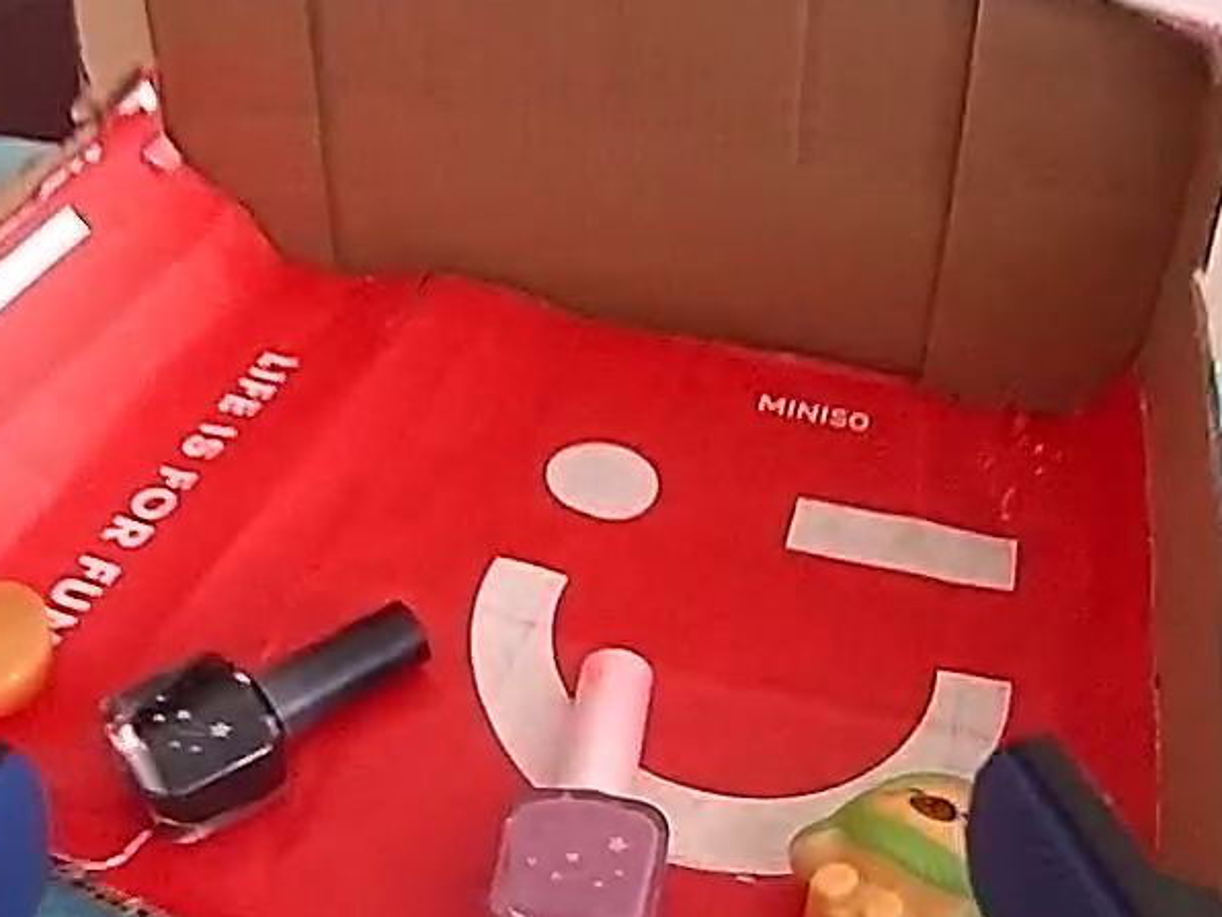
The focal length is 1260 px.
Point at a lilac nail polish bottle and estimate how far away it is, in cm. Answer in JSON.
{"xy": [575, 895], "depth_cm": 22.9}
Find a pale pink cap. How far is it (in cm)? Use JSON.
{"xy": [607, 719], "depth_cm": 26.8}
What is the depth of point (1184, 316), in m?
0.302
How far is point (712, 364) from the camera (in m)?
0.403
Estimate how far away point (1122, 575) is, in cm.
29.5
